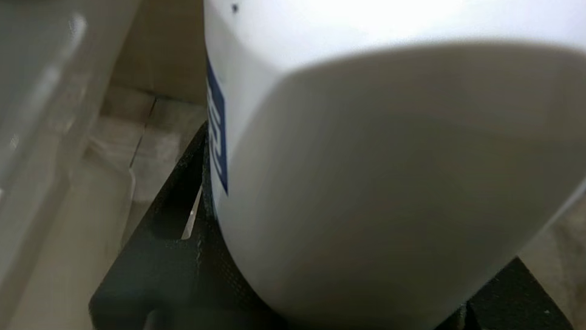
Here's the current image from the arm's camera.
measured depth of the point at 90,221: 20.0 inches
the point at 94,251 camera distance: 19.7 inches
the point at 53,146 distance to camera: 6.6 inches
